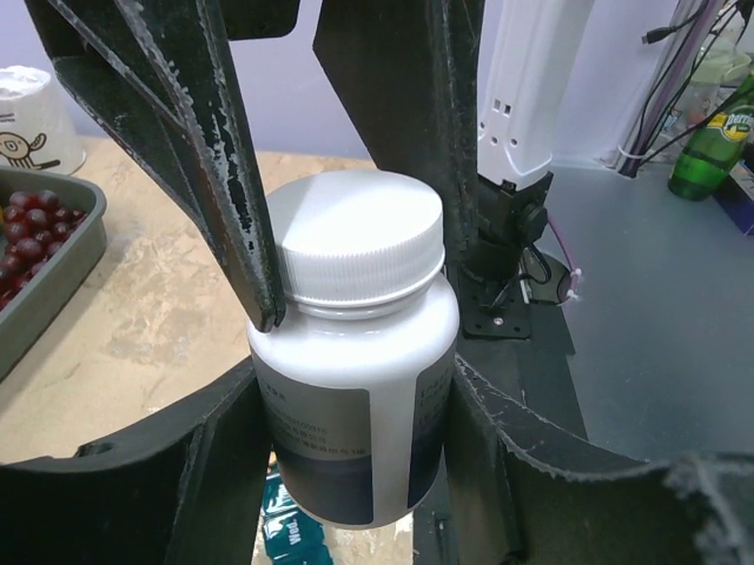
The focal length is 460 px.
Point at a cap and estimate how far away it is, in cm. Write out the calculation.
Location: (357, 232)
Opposite edges: (277, 247), (441, 227)
Size in pixels = sqrt((441 - 277)**2 + (247 - 227)**2) = 165 px
Physical size ~ 3.2 cm
Depth = focal length * physical size / size in pixels = 460 * 3.2 / 165 = 8.9 cm
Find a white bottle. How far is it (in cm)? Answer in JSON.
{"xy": [355, 370], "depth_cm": 9.0}
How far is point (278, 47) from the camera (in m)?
0.634
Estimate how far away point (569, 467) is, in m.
0.063
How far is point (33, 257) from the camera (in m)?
0.440
